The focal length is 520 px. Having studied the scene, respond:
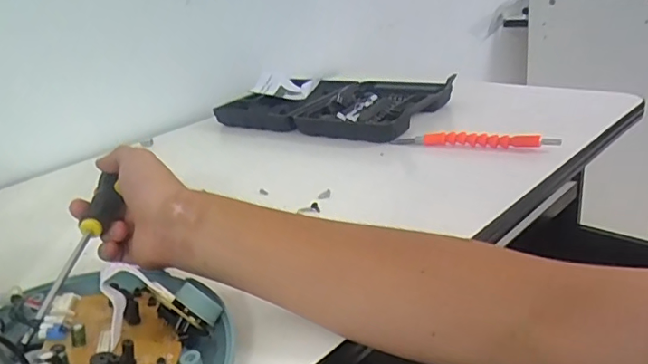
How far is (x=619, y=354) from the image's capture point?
0.894 feet

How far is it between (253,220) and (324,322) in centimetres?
8.5

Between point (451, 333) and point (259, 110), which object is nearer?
point (451, 333)

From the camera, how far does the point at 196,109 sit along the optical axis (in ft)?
3.431

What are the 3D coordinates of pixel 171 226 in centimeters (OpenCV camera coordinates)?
(-10.9, 3.2, 36.9)

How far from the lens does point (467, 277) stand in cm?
32.0

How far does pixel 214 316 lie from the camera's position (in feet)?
1.118

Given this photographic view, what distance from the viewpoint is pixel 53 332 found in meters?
0.326

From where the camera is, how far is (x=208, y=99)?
3.332 feet

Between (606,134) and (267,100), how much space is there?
1.571 feet

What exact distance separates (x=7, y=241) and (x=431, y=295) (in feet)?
1.564

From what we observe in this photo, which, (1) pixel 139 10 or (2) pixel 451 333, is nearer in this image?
(2) pixel 451 333

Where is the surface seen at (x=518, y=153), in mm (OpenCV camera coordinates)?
(224, -33, 596)

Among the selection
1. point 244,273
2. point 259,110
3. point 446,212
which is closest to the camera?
point 244,273

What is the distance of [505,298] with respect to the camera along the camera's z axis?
12.14 inches

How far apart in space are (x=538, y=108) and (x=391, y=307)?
58.8 cm

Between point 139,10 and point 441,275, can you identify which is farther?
point 139,10

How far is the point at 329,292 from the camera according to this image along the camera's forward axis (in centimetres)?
33.5

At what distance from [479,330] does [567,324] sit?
0.048 m

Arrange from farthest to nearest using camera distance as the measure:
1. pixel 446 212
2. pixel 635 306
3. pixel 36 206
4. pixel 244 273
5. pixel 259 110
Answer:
pixel 259 110, pixel 446 212, pixel 36 206, pixel 244 273, pixel 635 306

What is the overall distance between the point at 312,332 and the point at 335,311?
28mm

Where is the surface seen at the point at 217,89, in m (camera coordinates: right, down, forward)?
(-0.203, -0.177, 0.989)

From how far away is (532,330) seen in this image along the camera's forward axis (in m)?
0.300
